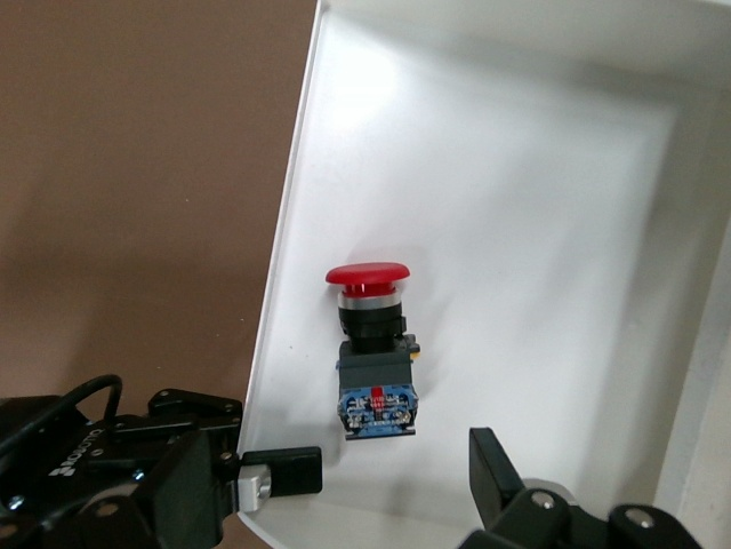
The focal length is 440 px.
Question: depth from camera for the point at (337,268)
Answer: 0.219 m from the camera.

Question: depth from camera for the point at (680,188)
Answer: 0.217 m from the camera.

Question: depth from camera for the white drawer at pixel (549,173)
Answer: 0.228 m from the camera.

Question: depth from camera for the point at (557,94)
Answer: 0.227 m from the camera.

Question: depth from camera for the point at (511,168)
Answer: 0.228 m from the camera.

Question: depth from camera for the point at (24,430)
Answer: 0.193 m from the camera.

